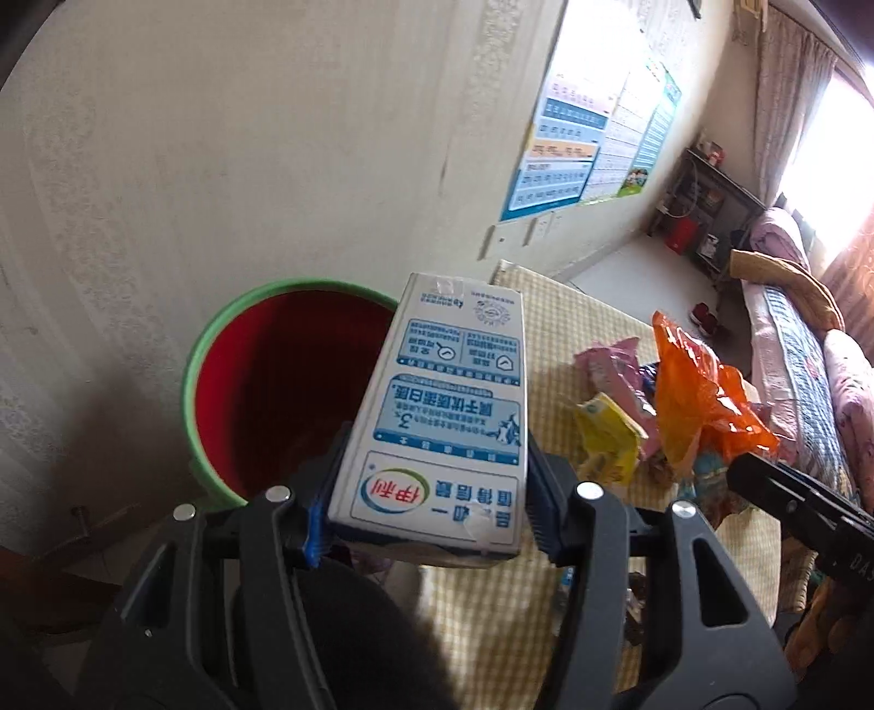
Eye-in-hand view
Straight-line distance, the milk carton @ (437, 415) to the table @ (557, 328): 34 centimetres.
Seen from the camera, of the red bucket @ (284, 394) and the milk carton @ (437, 415) the further one is the red bucket.
The table @ (557, 328) is at a depth of 40 centimetres.
Edge to edge, the milk carton @ (437, 415) spans 5 centimetres.
